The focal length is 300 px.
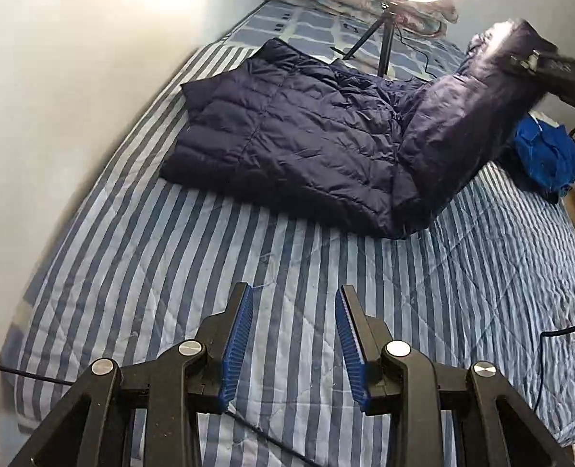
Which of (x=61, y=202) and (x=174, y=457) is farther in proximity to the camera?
(x=61, y=202)

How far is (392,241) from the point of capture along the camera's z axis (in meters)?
0.34

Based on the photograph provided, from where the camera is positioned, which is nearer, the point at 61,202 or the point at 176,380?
the point at 176,380

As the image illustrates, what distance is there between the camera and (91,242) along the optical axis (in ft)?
0.92

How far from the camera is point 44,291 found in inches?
9.38

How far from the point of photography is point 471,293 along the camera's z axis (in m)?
0.32

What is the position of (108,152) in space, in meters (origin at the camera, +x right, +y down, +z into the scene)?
(-0.259, -0.114, 0.361)

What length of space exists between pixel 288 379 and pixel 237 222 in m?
0.17

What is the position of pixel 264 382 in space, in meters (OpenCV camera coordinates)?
(-0.020, 0.132, 0.240)

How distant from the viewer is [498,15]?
1001mm

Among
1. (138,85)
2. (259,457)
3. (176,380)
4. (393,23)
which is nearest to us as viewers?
(176,380)

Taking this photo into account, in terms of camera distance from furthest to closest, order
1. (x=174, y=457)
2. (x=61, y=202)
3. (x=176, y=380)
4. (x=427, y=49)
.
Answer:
(x=427, y=49) → (x=61, y=202) → (x=176, y=380) → (x=174, y=457)

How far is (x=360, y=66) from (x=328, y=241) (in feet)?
1.94

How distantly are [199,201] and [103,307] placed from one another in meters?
0.16

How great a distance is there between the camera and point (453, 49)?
1094 millimetres

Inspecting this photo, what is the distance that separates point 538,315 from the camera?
1.046ft

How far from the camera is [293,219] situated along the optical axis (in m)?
0.34

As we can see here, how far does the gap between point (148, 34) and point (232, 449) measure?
0.53 meters

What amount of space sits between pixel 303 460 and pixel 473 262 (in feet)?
1.07

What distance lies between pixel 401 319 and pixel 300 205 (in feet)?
0.56

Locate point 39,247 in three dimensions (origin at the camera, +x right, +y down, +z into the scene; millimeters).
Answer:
(-283, 20, 251)

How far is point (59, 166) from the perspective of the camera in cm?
25.4

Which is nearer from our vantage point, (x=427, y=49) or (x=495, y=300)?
(x=495, y=300)
